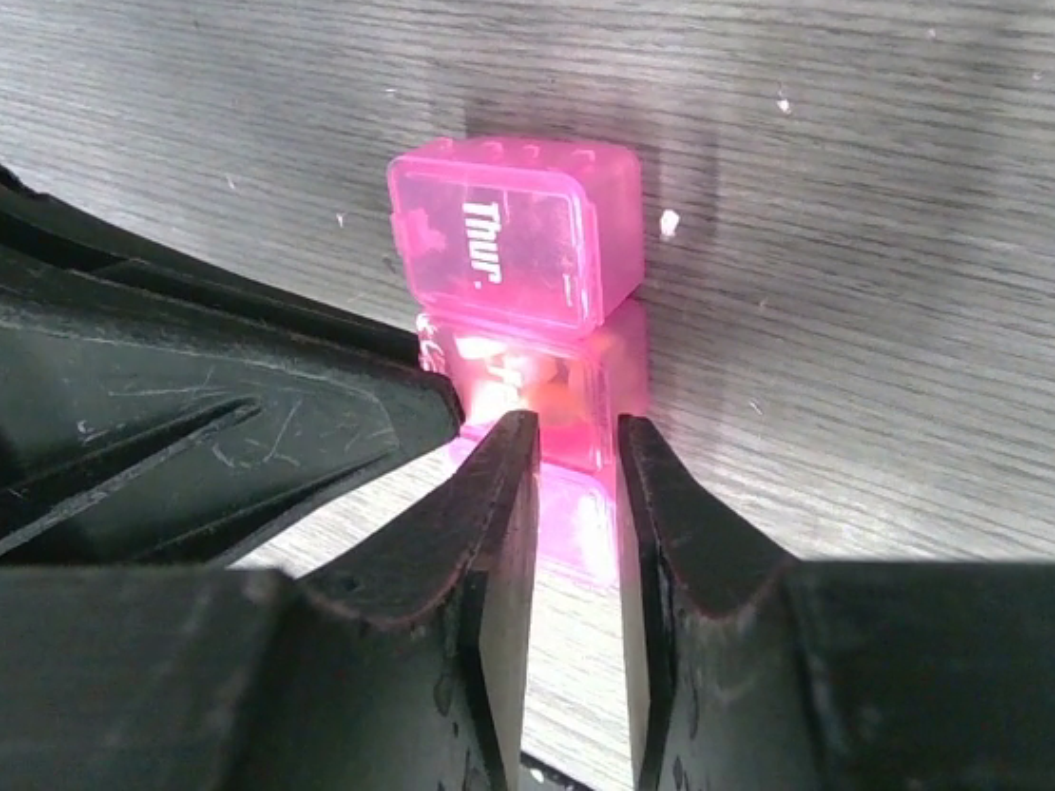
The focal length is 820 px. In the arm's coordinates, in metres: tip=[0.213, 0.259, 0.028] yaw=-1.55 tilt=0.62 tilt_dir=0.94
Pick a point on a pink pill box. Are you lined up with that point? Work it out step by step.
Pink pill box: at (576, 381)
Spot straight below the gripper: (573, 430)
Gap right in the picture: about 0.003 m
Gap up in the picture: about 0.014 m
Picture right, in the arm's axes = (cos(yaw), sin(yaw)) = (cos(-1.55), sin(-1.55)) = (0.021, -1.000)
Picture up, in the arm's axes = (-sin(yaw), cos(yaw)) = (1.000, 0.021)
Move = gap right * picture right + gap up * picture up = 0.003 * (0.021, -1.000) + 0.014 * (1.000, 0.021) = (0.014, -0.003) m
New position = tip + move = (0.213, 0.259) + (0.014, -0.003) = (0.227, 0.256) m
Distance to move = sqrt(0.014^2 + (-0.003)^2) = 0.014 m
Lined up (within 0.02 m)? 0.014 < 0.02, so yes
